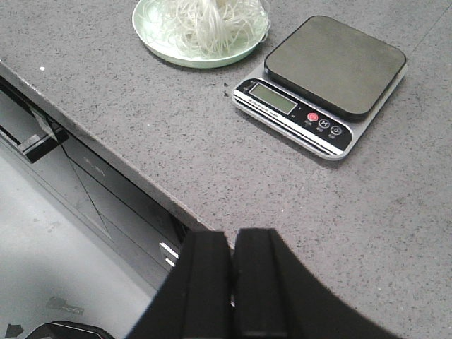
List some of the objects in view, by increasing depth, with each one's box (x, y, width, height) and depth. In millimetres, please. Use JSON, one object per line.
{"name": "digital kitchen scale", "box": [232, 16, 175, 144], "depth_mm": 396}
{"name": "white rice noodles", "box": [142, 0, 128, 59], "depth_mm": 424}
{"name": "light green plate", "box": [132, 0, 134, 69], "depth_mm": 472}

